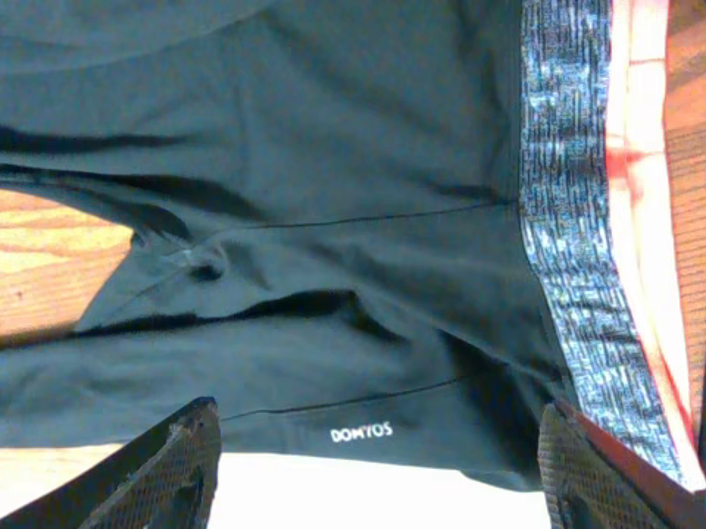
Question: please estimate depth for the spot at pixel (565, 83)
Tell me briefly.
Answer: The distance between the lens and the spot at pixel (565, 83) is 8.3 inches.

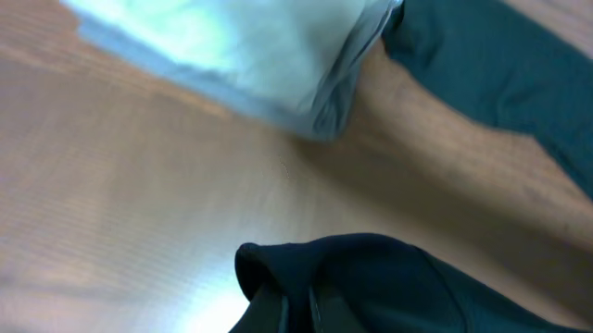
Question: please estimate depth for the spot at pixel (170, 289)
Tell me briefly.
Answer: The distance between the lens and the spot at pixel (170, 289) is 10.5 inches.

